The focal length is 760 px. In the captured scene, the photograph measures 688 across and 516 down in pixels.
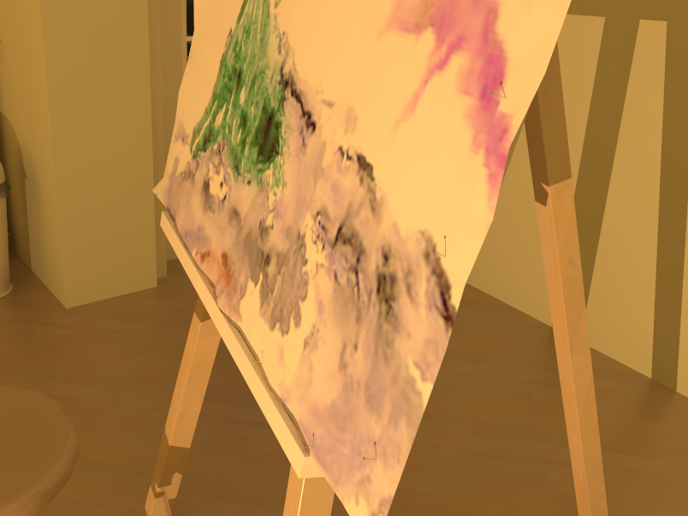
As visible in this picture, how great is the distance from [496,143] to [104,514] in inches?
58.7

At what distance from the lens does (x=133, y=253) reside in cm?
272

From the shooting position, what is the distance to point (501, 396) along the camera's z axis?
232 cm

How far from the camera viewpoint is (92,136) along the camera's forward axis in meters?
2.47

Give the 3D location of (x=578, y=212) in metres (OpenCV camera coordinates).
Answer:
(0.79, -0.15, 2.57)

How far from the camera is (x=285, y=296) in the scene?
981 mm

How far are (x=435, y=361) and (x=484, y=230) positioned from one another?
129 millimetres

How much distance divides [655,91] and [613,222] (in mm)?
438

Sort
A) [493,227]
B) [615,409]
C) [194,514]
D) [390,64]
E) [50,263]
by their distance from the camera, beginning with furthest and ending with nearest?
[493,227] → [50,263] → [615,409] → [194,514] → [390,64]

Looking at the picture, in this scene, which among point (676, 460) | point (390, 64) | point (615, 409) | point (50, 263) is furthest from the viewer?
point (50, 263)

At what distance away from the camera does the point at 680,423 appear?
226cm

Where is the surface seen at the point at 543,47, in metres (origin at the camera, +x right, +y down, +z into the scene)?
(0.16, -0.17, 0.60)

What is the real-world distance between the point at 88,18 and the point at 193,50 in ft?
3.37

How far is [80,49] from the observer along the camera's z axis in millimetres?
2340

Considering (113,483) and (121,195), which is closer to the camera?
(113,483)

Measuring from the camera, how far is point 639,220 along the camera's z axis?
2.40m

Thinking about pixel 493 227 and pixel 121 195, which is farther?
pixel 493 227

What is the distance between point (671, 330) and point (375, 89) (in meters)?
1.90

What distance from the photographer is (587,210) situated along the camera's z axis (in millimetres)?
2538

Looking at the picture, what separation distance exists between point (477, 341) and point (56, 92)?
1595mm

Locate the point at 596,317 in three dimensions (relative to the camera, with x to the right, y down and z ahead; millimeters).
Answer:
(860, 202, 2600)

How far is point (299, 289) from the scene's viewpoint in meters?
0.94

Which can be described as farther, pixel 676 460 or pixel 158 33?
pixel 158 33
